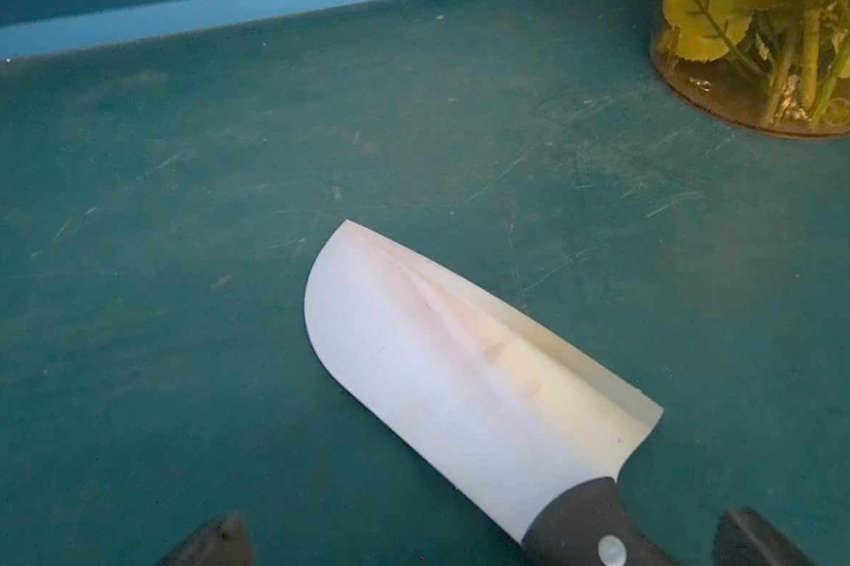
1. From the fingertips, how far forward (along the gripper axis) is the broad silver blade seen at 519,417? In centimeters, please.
About 5.0cm along the axis.
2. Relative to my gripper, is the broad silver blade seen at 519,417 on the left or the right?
Right, judging by the image.
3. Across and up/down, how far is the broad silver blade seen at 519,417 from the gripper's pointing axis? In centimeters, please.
Go 1.1cm right and 2.8cm down.
